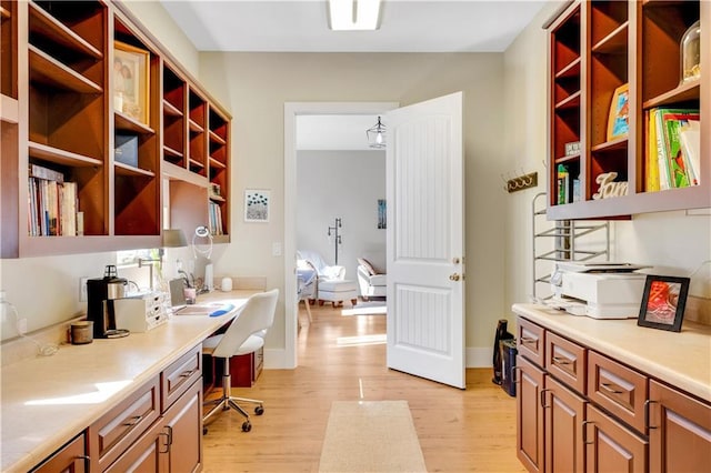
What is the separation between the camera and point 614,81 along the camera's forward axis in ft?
6.80

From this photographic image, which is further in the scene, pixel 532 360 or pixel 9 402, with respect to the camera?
pixel 532 360

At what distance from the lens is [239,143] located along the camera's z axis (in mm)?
3945

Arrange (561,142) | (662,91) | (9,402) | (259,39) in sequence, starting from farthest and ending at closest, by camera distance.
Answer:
(259,39) → (561,142) → (662,91) → (9,402)

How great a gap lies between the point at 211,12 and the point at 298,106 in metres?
1.03

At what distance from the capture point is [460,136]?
11.2 feet

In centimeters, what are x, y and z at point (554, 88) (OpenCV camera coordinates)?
(115, -85, 246)

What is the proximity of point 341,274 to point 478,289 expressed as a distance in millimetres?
4015

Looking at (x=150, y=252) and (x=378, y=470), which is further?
(x=150, y=252)

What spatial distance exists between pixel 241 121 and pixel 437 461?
3.18 meters

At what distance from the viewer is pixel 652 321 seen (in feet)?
5.71

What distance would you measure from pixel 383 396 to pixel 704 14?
2.85 m

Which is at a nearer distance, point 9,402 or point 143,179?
point 9,402

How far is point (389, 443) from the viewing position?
2.56m

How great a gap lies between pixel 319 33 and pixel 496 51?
1637mm

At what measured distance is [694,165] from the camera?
1.49 meters

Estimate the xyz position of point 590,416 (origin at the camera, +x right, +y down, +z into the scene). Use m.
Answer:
(0.89, 0.69, 1.62)

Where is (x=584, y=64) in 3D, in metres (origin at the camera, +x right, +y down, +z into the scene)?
(1.13, -0.84, 2.09)

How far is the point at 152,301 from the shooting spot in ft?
7.02

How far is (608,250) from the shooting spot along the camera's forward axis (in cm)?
239

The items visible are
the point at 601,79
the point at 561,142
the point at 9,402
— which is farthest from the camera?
the point at 561,142

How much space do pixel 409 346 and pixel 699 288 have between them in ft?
7.65

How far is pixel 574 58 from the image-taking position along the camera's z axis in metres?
2.42
